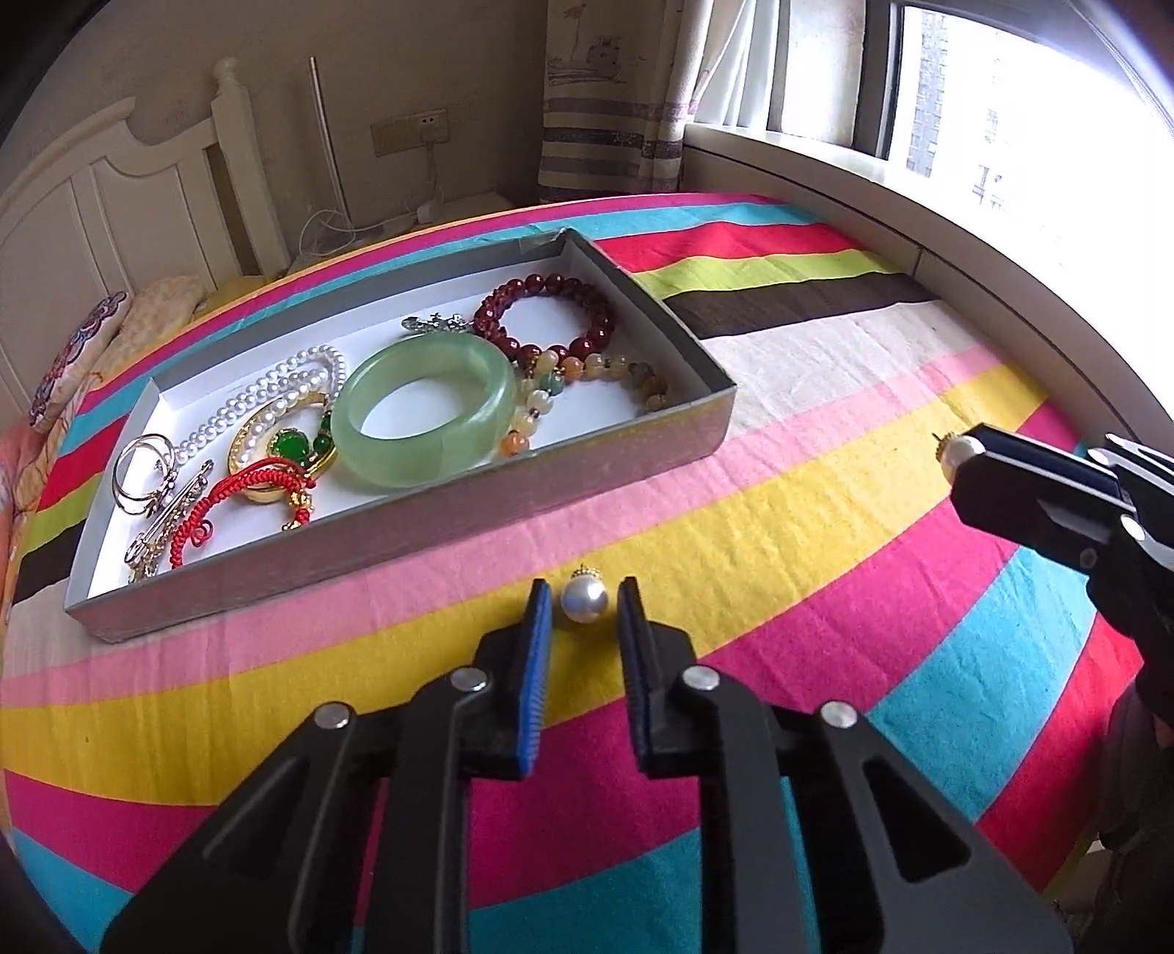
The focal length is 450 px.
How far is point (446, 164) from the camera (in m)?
0.826
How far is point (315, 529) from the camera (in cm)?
11.4
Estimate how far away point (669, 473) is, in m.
0.162
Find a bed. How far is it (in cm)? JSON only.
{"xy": [844, 558], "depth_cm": 13.6}
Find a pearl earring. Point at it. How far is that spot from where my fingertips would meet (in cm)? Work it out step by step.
Where the fingertips would meet: at (584, 601), depth ≈ 13.1 cm
Pearl earring: at (585, 600), depth ≈ 12.1 cm
Forward = object depth - fingertip depth = 12.1 - 13.1 = -1.0 cm
Right of the fingertips ≈ 0.0 cm
Down from the fingertips ≈ -0.3 cm
Distance = √(forward² + right² + down²) = √((-1.0)² + 0.0² + (-0.3)²) = 1.0 cm
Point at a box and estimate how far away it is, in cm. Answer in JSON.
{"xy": [412, 507], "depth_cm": 12.4}
